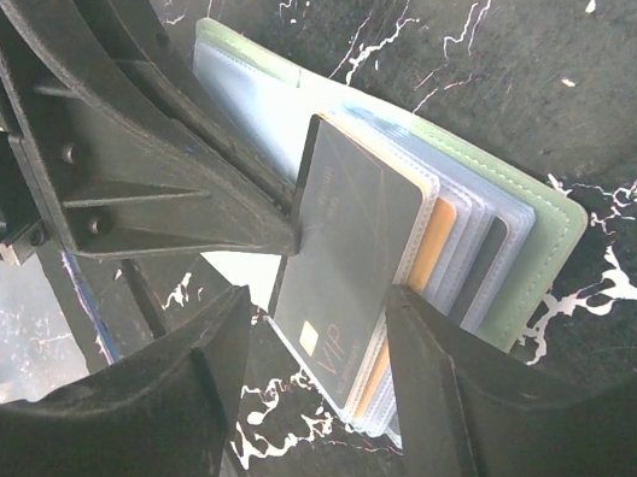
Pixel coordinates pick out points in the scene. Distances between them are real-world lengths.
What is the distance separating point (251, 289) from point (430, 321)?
0.394 ft

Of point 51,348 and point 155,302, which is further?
point 51,348

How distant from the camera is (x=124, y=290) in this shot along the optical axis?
1.135 ft

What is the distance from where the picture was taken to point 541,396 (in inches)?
2.74

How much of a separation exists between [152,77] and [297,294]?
0.291ft

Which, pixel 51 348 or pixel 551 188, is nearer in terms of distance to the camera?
pixel 551 188

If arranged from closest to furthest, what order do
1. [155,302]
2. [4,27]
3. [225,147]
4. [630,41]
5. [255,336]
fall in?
[630,41] < [4,27] < [225,147] < [255,336] < [155,302]

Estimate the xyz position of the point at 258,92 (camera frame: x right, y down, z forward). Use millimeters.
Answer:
(-21, -52, 185)

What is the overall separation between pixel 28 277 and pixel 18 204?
0.34 metres

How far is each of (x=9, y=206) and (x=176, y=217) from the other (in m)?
0.05

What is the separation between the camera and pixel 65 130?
16.6 centimetres

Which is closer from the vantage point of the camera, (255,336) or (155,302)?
(255,336)

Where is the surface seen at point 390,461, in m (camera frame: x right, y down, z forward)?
(0.028, 0.087, 0.203)

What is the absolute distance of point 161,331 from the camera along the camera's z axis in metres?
0.33

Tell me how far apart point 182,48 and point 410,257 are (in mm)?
158

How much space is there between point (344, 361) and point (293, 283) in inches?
1.39

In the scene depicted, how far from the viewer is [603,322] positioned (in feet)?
0.44

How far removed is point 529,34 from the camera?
13.2 cm

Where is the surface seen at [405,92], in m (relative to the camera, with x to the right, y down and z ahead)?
(0.027, -0.046, 0.161)

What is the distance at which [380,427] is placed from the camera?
0.563 feet

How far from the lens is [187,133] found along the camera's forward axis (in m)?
0.17

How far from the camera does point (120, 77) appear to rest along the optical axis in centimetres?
15.8

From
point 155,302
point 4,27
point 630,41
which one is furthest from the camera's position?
point 155,302
